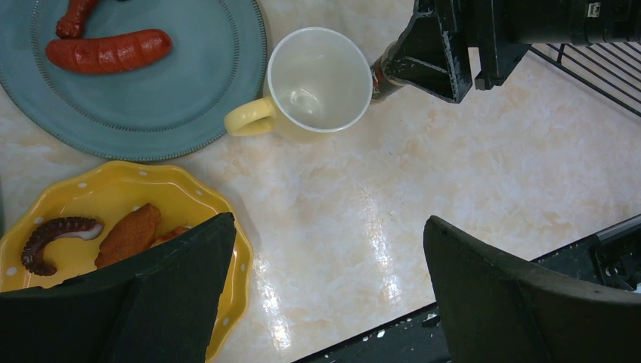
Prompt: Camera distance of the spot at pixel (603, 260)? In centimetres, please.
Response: It's about 43.0 centimetres away.

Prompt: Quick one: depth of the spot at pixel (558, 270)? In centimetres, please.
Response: The camera is 42.0 centimetres from the spot at pixel (558, 270).

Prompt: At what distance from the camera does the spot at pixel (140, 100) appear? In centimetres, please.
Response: It's about 29.3 centimetres away.

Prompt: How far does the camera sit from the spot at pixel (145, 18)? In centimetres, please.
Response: The camera is 30.0 centimetres from the spot at pixel (145, 18).

